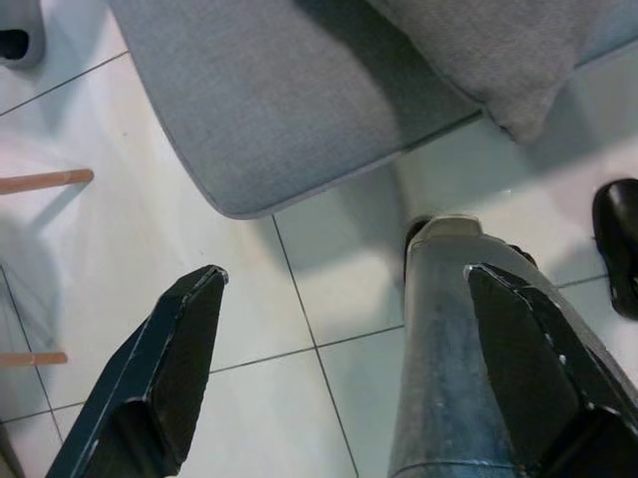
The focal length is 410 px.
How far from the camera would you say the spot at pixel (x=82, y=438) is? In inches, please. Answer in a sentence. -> The estimated depth of the spot at pixel (x=82, y=438) from the camera is 2.4 inches.
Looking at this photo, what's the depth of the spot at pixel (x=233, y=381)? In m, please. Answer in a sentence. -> The estimated depth of the spot at pixel (x=233, y=381) from the camera is 0.739 metres.
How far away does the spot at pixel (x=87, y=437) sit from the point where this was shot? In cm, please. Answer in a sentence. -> The depth of the spot at pixel (x=87, y=437) is 6.0 centimetres.
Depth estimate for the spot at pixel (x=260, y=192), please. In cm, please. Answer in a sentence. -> From the lens, the spot at pixel (x=260, y=192) is about 29.9 centimetres away.
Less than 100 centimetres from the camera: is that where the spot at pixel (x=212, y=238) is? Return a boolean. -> true
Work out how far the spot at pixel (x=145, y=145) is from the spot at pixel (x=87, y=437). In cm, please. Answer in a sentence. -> The distance separating the spot at pixel (x=145, y=145) and the spot at pixel (x=87, y=437) is roughly 77.5 centimetres.
